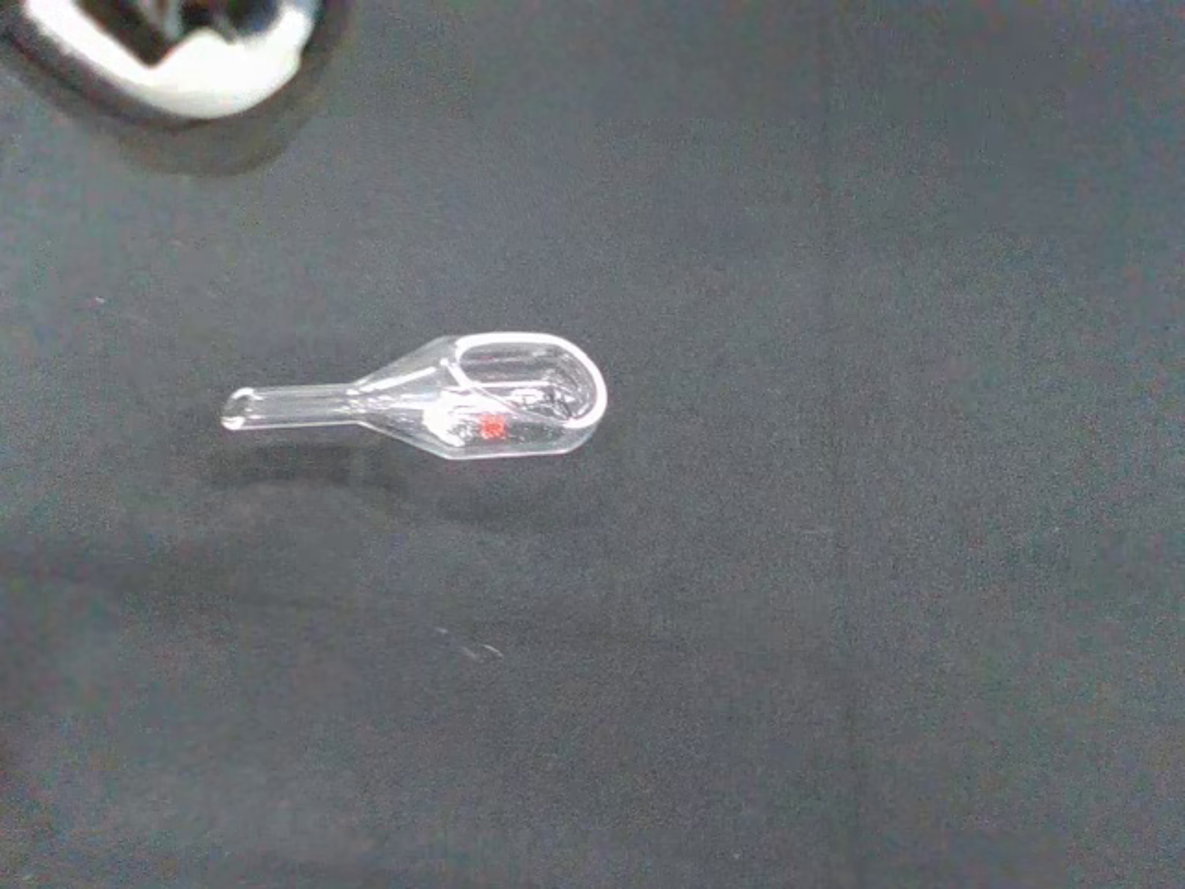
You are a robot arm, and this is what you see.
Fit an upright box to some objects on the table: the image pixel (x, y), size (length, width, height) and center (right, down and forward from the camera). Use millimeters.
1. clear glass scoop: [480, 395], [109, 31, 23], [-50, -12, 331] mm

